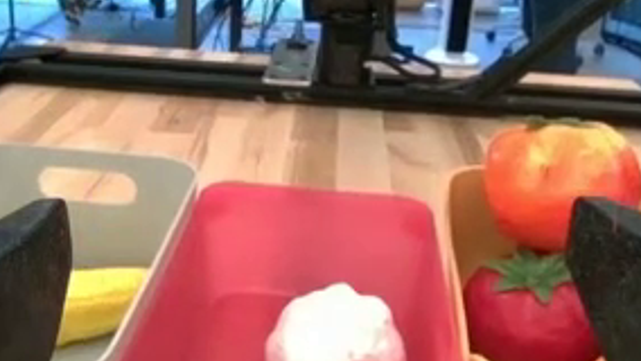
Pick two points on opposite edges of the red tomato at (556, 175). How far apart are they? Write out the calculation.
Real size ~ 7.1 cm
Opposite edges: (492, 214), (622, 137)
Apparent size = sqrt((622 - 492)**2 + (214 - 137)**2) = 151 px
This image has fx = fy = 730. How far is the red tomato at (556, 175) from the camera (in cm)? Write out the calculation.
Depth = focal length * real size / apparent size = 730 * 7.1 / 151 = 34.3 cm
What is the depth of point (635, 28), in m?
3.753
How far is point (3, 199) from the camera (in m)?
0.421
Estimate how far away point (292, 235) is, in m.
0.417
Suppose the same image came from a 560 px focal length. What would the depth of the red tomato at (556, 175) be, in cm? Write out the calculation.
Depth = focal length * real size / apparent size = 560 * 7.1 / 151 = 26.3 cm
